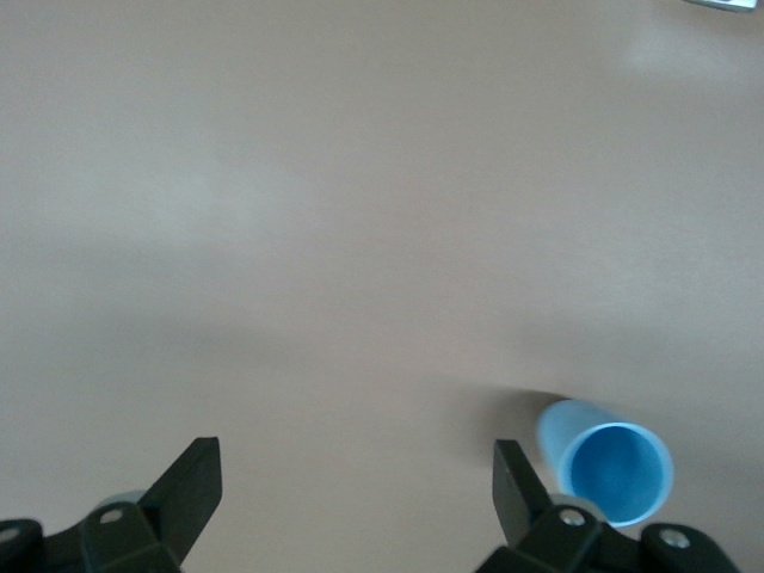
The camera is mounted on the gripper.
The sideways correction needed to align the end effector with the blue cup is 195 millimeters to the right.
For the fingertips to be even with the blue cup, the arm must advance 215 millimeters.
